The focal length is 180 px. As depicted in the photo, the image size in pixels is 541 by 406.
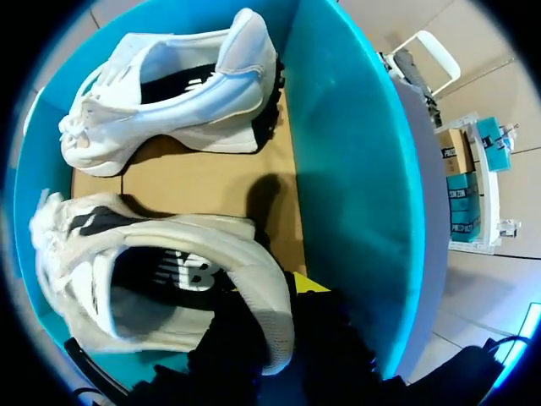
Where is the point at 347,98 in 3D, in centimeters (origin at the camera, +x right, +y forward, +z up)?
(3.3, 7.4, 5.5)

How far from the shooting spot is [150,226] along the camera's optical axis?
70 mm

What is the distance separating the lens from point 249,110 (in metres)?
0.113

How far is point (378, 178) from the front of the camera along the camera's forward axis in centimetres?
6.5

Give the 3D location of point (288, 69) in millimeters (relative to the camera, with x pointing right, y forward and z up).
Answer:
(7, 153, 152)

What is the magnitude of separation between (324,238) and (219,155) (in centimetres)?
12.9

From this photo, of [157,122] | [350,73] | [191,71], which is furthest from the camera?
[191,71]

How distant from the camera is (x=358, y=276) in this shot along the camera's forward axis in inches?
3.36

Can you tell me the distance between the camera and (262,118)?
0.143 meters

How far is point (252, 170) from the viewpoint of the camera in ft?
0.571

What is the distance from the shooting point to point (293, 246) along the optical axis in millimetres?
179

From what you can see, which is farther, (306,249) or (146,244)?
(306,249)

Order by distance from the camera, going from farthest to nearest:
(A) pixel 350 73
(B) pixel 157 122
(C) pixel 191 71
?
(C) pixel 191 71 > (B) pixel 157 122 > (A) pixel 350 73

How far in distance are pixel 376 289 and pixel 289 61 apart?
0.213 m

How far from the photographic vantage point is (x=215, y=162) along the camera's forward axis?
0.168 meters

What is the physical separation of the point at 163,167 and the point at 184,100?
0.351 feet

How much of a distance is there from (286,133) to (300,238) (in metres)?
0.114

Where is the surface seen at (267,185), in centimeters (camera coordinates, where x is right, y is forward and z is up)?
(-1.5, 17.6, 2.2)

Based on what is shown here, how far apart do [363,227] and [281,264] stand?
115 mm

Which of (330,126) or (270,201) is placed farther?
(270,201)

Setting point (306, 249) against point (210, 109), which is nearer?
point (210, 109)

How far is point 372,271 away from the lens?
2.91 inches

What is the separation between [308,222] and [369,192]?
9.3cm
